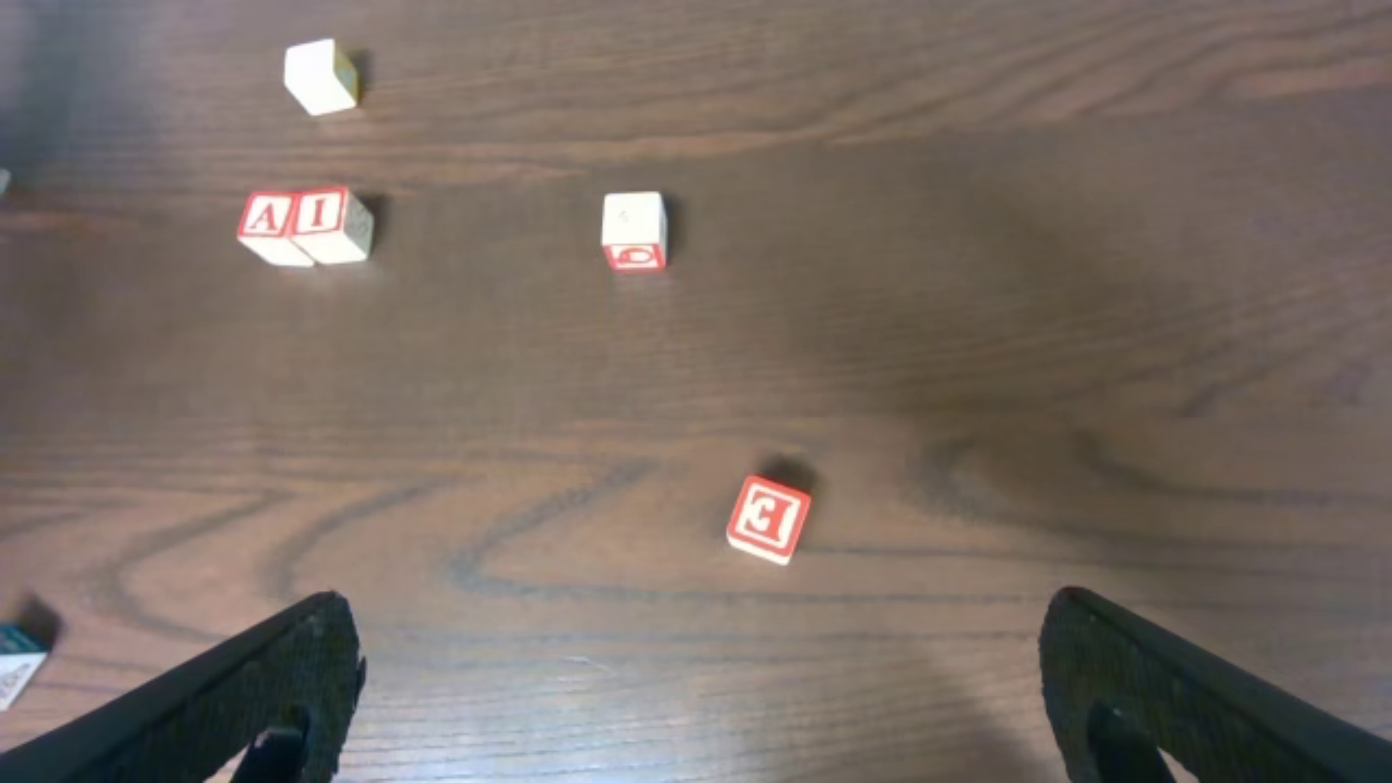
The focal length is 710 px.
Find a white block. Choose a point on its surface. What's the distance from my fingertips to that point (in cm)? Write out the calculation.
Where the fingertips would meet: at (688, 647), depth ≈ 9.5 cm
White block: at (320, 75), depth ≈ 42.7 cm
Forward = object depth − fingertip depth = 42.7 − 9.5 = 33.2 cm
Right of the fingertips ≈ -22.5 cm
Down from the fingertips ≈ -22.6 cm
Straight-line distance = √(forward² + right² + down²) = √(33.2² + (-22.5)² + (-22.6)²) = 46.0 cm
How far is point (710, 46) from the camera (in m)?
0.440
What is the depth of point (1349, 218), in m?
0.362
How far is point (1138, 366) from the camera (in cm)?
34.8
